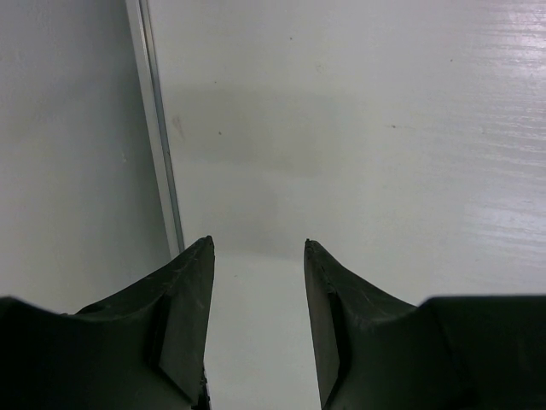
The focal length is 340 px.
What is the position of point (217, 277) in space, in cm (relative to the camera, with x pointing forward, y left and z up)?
(24.2, 4.3, -5.2)

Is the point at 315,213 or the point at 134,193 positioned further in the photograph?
the point at 134,193

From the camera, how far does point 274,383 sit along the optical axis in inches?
10.79

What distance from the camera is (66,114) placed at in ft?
0.748

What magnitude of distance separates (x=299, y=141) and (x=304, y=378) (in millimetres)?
188

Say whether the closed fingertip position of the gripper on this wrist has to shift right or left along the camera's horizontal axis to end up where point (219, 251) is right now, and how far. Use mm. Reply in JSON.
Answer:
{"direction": "left", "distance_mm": 32}

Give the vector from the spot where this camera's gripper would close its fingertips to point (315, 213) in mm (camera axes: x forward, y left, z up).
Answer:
(43, -29, 14)

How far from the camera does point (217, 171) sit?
20.1cm

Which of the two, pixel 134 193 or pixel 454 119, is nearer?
pixel 454 119

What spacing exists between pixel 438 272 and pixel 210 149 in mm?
146

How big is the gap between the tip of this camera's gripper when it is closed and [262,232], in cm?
6.1

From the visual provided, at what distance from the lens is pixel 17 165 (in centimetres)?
21.7

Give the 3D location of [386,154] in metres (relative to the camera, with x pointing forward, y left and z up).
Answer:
(0.164, -0.054, 0.025)

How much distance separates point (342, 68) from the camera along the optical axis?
0.154 m

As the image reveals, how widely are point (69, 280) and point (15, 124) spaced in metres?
0.123

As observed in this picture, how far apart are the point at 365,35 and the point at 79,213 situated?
0.782 ft

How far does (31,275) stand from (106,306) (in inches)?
8.46

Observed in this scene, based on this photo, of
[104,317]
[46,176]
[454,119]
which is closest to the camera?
[104,317]

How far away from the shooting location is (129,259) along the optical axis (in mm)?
308

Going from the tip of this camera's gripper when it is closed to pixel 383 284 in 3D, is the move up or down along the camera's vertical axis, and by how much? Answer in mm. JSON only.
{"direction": "down", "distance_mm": 28}

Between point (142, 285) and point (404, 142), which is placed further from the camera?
point (404, 142)

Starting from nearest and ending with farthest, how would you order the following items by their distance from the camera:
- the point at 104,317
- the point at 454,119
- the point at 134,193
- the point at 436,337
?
the point at 436,337 → the point at 104,317 → the point at 454,119 → the point at 134,193

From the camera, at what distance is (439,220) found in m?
0.170

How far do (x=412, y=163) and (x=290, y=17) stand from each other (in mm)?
89

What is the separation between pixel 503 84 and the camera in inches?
5.36

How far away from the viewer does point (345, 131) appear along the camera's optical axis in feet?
0.544

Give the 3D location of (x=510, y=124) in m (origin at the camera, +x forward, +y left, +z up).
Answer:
(0.141, -0.100, 0.035)
